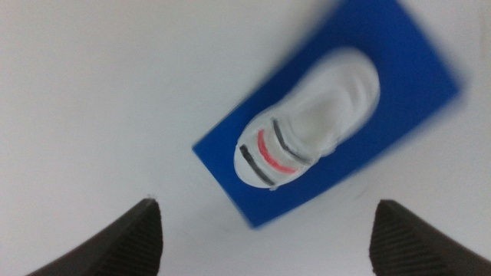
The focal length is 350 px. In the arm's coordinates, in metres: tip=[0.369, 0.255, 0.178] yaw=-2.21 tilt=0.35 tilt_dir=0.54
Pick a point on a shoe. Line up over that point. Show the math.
Shoe: at (308, 126)
Where the gripper would land: (313, 149)
Error right in the image ≈ -0.004 m
Error up in the image ≈ 0.016 m
Image right, in the arm's axes = (cos(yaw), sin(yaw)) = (cos(-2.21), sin(-2.21)) = (-0.597, -0.803)
Image up, in the arm's axes = (-sin(yaw), cos(yaw)) = (0.803, -0.597)
Move = error right × image right + error up × image up = -0.004 × (-0.597, -0.803) + 0.016 × (0.803, -0.597) = (0.015, -0.006) m
Goal = tip + move = (0.369, 0.255) + (0.015, -0.006) = (0.384, 0.249) m
Length of the move = √(0.015² + (-0.006)²) = 0.016 m
Lined up before the move (within 0.02 m)? 0.016 < 0.02, so yes
